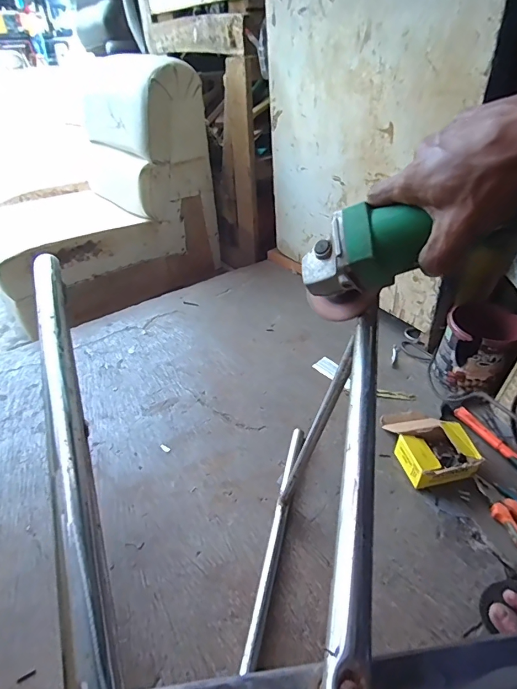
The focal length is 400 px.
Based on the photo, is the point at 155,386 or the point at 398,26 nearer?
the point at 398,26

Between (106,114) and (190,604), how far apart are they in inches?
54.66

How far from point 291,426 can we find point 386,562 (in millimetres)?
284

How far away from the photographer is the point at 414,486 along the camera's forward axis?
0.712 metres

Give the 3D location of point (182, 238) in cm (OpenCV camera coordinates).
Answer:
(-27.3, -38.1, 143.1)

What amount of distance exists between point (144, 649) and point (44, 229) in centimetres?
132.2

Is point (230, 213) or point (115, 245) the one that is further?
point (230, 213)

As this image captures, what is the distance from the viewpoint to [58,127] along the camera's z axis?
6.823ft

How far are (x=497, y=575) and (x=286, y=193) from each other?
100.1 centimetres

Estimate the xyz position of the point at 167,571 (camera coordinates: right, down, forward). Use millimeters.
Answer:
(-139, 345, 623)

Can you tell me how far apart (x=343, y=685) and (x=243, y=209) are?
136.5 centimetres

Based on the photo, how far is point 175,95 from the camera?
1165 mm

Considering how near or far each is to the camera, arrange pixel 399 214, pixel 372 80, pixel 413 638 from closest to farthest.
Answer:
pixel 399 214
pixel 413 638
pixel 372 80

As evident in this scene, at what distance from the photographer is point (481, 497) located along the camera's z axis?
68.6 centimetres

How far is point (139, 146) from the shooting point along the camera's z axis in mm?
1228

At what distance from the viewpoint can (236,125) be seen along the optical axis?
1.242m

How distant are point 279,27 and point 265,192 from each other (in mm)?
467

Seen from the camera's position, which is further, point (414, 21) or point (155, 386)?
point (155, 386)

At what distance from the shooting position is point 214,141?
1429 millimetres

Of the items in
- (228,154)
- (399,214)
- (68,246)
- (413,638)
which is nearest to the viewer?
(399,214)

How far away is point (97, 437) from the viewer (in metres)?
0.824

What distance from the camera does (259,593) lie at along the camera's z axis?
57.6 cm

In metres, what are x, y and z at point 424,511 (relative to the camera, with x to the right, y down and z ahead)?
(0.276, 0.277, 0.680)
